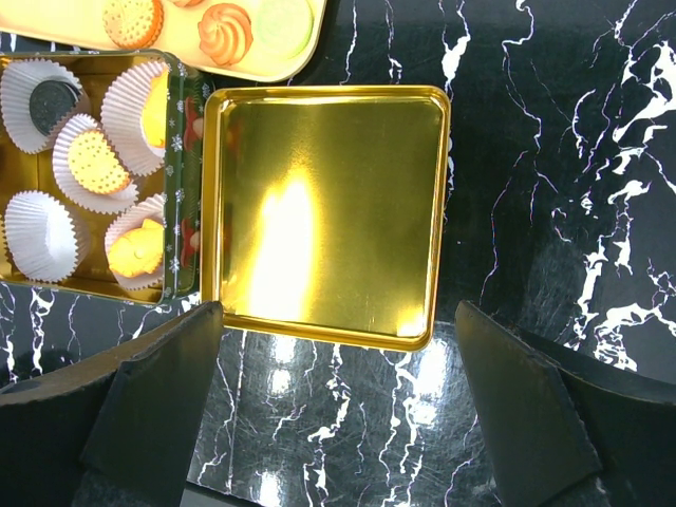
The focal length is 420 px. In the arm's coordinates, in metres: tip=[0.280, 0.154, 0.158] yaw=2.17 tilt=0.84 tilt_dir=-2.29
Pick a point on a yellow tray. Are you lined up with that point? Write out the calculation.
Yellow tray: at (324, 176)
Spot straight below the gripper: (395, 271)
Offset right in the picture ≈ -0.050 m
Offset up in the picture ≈ 0.067 m
Picture right, in the arm's axes = (cos(yaw), sin(yaw)) = (cos(2.17), sin(2.17)) = (-0.564, 0.826)
Picture up, in the arm's axes = (-sin(yaw), cos(yaw)) = (-0.826, -0.564)
Move = offset right * picture right + offset up * picture up = -0.050 * (-0.564, 0.826) + 0.067 * (-0.826, -0.564) = (-0.027, -0.079) m
New position = tip + move = (0.280, 0.154) + (-0.027, -0.079) = (0.253, 0.075) m
Distance to move = sqrt((-0.027)^2 + (-0.079)^2) = 0.083 m
Lined up (within 0.02 m)? 0.083 >= 0.02, so no
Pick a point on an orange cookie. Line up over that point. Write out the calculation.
Orange cookie: at (132, 21)
Spot straight below the gripper: (395, 271)
Offset right in the picture ≈ -0.193 m
Offset up in the picture ≈ 0.185 m
Picture right, in the arm's axes = (cos(yaw), sin(yaw)) = (cos(2.17), sin(2.17)) = (-0.564, 0.826)
Picture up, in the arm's axes = (-sin(yaw), cos(yaw)) = (-0.826, -0.564)
Move = offset right * picture right + offset up * picture up = -0.193 * (-0.564, 0.826) + 0.185 * (-0.826, -0.564) = (-0.044, -0.264) m
New position = tip + move = (0.280, 0.154) + (-0.044, -0.264) = (0.236, -0.110) m
Distance to move = sqrt((-0.044)^2 + (-0.264)^2) = 0.268 m
Lined up already (within 0.02 m)? 0.268 >= 0.02, so no
